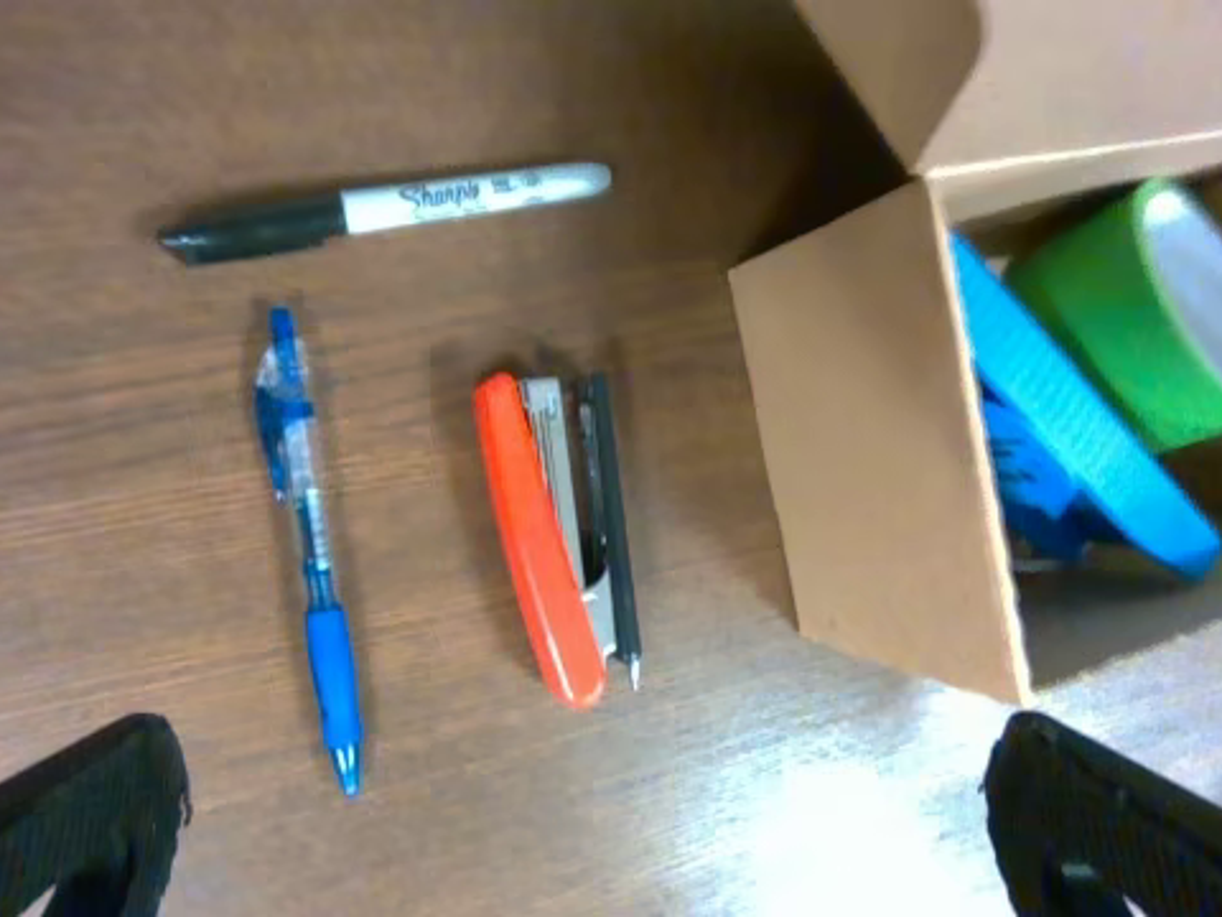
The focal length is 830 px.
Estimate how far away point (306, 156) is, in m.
0.250
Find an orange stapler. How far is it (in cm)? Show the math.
Location: (551, 480)
Endpoints: (538, 378), (585, 706)
Span in pixels = sqrt((585 - 538)^2 + (706 - 378)^2) = 331 px
Real span: about 10.2 cm
Distance = focal length * real span / span in pixels = 830 * 10.2 / 331 = 25.6 cm
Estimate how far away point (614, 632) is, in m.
0.260
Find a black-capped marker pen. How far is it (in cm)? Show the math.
Location: (278, 227)
Endpoints: (165, 248), (606, 169)
Span in pixels = sqrt((606 - 165)^2 + (248 - 169)^2) = 448 px
Real span: about 13.5 cm
Distance = focal length * real span / span in pixels = 830 * 13.5 / 448 = 25.0 cm
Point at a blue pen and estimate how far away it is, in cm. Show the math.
Location: (283, 411)
Endpoints: (271, 344), (358, 779)
Span in pixels = sqrt((358 - 271)^2 + (779 - 344)^2) = 444 px
Real span: about 13.1 cm
Distance = focal length * real span / span in pixels = 830 * 13.1 / 444 = 24.5 cm
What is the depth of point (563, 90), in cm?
27.5
